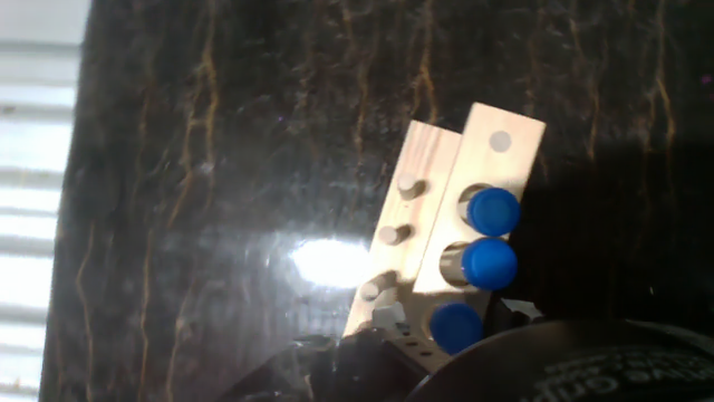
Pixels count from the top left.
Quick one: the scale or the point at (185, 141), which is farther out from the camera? Not in view
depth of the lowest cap 8.0 inches
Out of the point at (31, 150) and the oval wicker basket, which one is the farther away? Not found
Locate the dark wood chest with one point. Dark wood chest not visible
